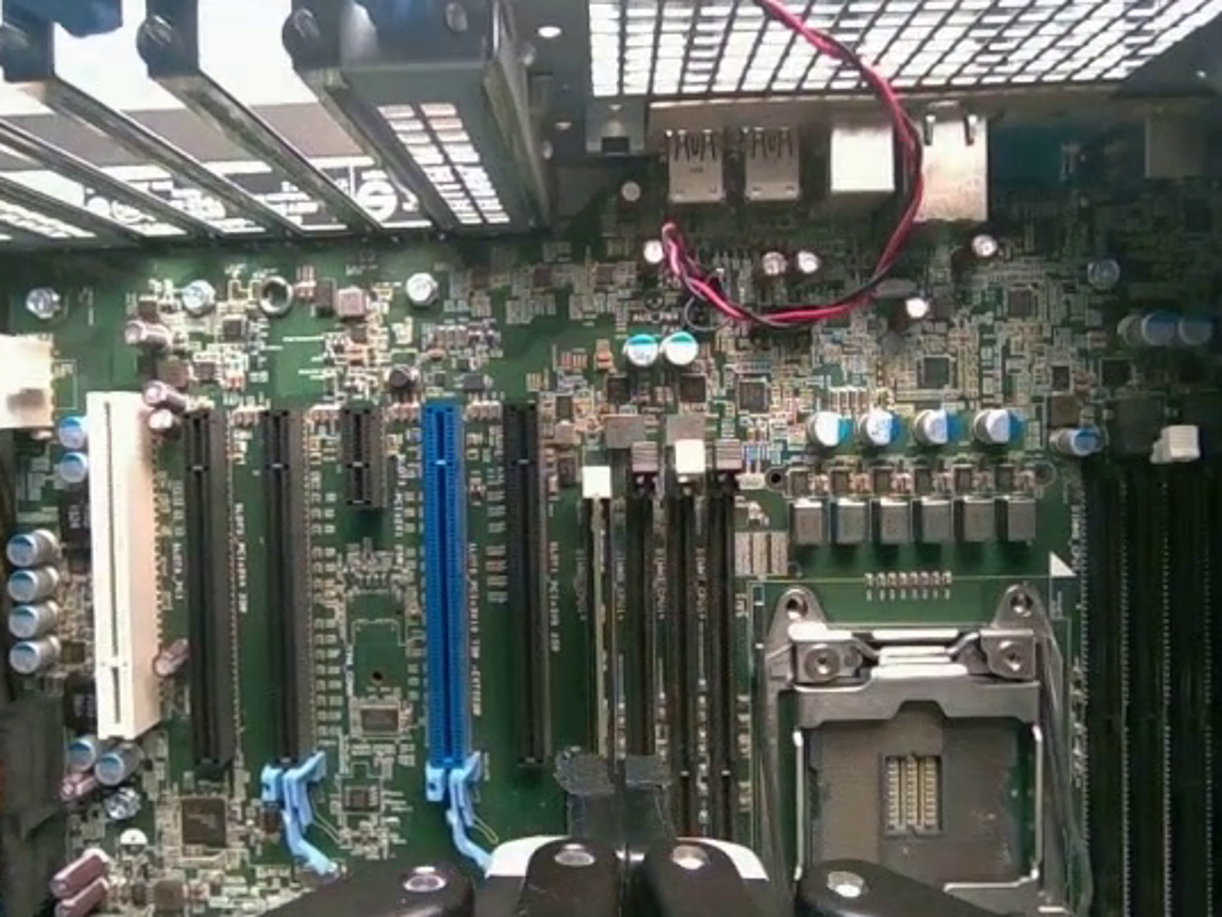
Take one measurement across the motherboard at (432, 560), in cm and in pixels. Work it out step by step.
Physical size ≈ 26.9 cm
Edge pixels: (59, 574), (1089, 538)
Size in pixels = √((1089 - 59)² + (574 - 538)²) = 1031 px
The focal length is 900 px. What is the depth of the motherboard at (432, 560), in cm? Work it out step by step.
Depth = focal length × physical size / size in pixels = 900 × 26.9 / 1031 = 23.5 cm
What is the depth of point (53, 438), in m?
0.24
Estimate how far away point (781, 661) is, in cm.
22.8
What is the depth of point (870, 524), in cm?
22.8
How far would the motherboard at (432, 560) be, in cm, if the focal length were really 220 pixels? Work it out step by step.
Depth = focal length × physical size / size in pixels = 220 × 26.9 / 1031 = 5.7 cm
